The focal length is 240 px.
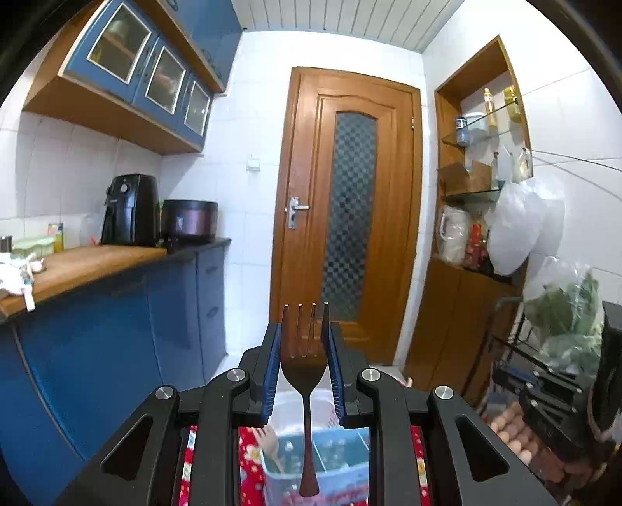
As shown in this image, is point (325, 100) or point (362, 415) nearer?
point (362, 415)

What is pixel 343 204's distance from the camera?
1.342 meters

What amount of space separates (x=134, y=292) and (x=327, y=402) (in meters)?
0.573

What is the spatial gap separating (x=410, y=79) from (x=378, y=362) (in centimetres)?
202.1

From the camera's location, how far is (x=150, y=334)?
0.634m

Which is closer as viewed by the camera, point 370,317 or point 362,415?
point 362,415

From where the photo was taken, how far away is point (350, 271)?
1.419 metres

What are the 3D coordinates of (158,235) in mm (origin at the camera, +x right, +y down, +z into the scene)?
(-636, -134, 885)

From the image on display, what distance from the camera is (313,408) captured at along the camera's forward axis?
1.254 ft

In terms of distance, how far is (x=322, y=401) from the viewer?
383 mm

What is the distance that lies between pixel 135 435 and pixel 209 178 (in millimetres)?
1493

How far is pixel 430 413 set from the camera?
0.201ft

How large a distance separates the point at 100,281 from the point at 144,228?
445 millimetres

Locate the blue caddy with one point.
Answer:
(331, 464)

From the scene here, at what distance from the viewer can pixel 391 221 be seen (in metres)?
1.364

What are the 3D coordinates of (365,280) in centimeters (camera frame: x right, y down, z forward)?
(35.9, 8.0, 142.6)

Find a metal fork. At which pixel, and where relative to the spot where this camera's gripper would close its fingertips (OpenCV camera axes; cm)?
[305,366], offset (0.0, 1.3, -2.2)

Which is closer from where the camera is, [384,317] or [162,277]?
[162,277]

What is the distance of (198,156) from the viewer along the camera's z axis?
1277 mm
